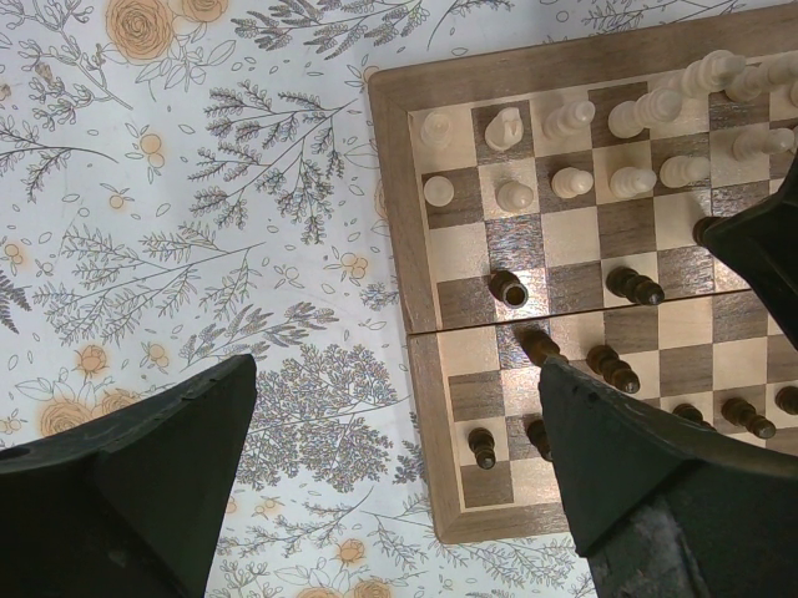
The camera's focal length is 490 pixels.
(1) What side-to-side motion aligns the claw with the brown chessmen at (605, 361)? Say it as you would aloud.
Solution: one hundred fourteen millimetres to the right
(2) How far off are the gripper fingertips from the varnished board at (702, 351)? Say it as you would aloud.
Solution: two hundred nineteen millimetres
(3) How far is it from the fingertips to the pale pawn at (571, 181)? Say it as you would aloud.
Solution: one hundred fifty-two millimetres
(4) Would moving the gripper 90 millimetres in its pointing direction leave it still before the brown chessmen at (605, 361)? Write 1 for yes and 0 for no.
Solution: 0
